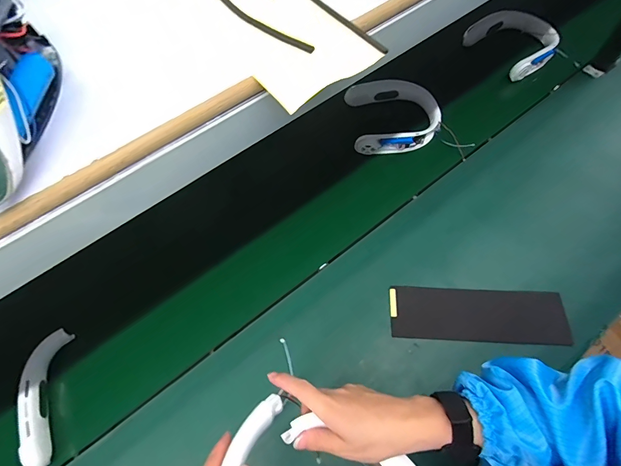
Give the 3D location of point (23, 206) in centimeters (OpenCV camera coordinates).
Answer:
(-17.2, -1.6, 21.3)

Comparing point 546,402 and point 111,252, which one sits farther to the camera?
point 111,252

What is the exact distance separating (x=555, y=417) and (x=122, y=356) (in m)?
0.760

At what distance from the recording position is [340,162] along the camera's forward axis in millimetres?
788

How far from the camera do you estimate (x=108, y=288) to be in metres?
0.758

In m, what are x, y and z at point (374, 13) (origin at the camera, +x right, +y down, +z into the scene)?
(0.052, -0.180, 0.278)

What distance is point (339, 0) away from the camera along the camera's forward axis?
282mm

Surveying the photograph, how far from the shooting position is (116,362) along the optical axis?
28.90 inches

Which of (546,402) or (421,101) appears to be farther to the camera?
(421,101)

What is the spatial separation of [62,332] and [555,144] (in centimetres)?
152.0

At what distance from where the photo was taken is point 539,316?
0.636 meters

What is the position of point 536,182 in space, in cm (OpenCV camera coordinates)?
(87.6, -19.6, 131.0)

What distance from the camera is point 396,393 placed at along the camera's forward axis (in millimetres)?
563

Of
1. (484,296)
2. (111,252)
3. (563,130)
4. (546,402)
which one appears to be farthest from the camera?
(563,130)

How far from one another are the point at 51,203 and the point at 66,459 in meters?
0.574

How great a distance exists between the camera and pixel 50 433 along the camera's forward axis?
0.574 metres

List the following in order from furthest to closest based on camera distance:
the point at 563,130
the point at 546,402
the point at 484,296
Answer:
the point at 563,130
the point at 484,296
the point at 546,402

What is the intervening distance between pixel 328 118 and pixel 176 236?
0.452 meters

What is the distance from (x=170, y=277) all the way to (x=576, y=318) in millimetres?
833

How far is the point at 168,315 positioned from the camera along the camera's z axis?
82.1 centimetres

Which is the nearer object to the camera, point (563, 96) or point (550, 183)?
point (563, 96)

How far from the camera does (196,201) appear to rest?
848 millimetres

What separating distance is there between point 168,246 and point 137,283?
4.14 inches
